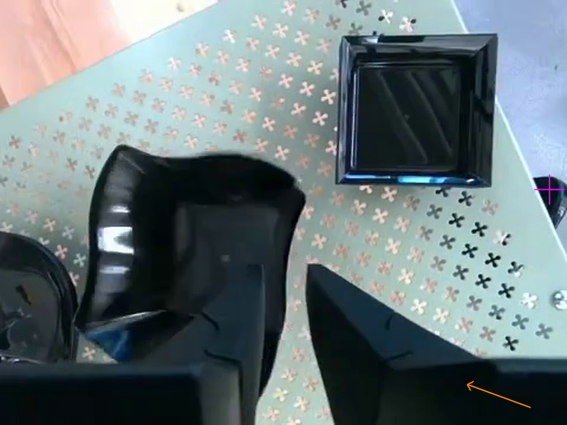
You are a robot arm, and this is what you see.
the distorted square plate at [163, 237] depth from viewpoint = 16.3 cm
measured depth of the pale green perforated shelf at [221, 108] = 18.8 cm
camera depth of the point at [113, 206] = 15.6 cm
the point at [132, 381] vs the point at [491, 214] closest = the point at [132, 381]
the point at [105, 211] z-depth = 15.5 cm
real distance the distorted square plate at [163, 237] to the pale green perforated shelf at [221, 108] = 7.1 cm
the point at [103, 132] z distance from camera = 18.9 cm
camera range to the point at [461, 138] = 16.8 cm
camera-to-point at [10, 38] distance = 34.3 cm
